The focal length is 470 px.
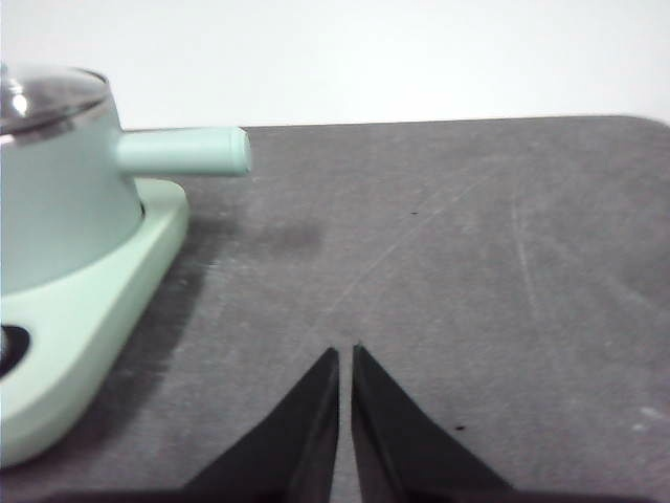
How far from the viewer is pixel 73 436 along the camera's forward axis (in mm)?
250

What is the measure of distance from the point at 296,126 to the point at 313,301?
41.7 cm

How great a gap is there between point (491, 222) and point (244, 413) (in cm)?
27.7

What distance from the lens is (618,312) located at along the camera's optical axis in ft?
1.04

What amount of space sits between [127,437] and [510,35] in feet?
2.08

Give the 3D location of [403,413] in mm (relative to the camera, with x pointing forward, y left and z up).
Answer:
(87, -11, -30)

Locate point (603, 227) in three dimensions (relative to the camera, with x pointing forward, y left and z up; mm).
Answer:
(413, -226, 19)

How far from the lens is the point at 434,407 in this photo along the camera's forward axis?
0.846 ft

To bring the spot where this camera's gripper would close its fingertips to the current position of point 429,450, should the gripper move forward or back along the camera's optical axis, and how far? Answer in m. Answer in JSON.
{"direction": "back", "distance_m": 0.048}

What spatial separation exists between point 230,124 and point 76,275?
46.7 centimetres

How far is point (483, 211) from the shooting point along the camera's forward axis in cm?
44.6

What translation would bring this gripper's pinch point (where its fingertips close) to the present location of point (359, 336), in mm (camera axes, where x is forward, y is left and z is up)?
(184, -10, -27)

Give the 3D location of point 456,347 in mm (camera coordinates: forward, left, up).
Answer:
(296, -71, -61)

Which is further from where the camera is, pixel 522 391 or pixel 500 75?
pixel 500 75

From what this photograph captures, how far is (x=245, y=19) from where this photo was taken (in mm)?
630

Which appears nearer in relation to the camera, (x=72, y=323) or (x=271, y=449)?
(x=271, y=449)

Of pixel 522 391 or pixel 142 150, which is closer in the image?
pixel 522 391

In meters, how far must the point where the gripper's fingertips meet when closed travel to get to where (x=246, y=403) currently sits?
0.16

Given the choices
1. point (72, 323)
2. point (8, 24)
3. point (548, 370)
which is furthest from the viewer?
point (8, 24)

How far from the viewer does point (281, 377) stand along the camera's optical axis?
0.919ft

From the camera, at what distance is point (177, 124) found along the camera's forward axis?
70.3cm

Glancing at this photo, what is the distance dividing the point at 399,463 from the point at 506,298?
11.17 inches

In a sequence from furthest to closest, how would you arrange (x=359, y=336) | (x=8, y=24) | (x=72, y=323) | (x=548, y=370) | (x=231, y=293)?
(x=8, y=24), (x=231, y=293), (x=359, y=336), (x=548, y=370), (x=72, y=323)

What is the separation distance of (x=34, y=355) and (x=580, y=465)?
266 millimetres

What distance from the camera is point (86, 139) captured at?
0.27 metres

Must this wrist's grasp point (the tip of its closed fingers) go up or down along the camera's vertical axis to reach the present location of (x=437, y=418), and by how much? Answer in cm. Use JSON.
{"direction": "down", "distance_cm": 6.0}

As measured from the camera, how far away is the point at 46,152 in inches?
9.95
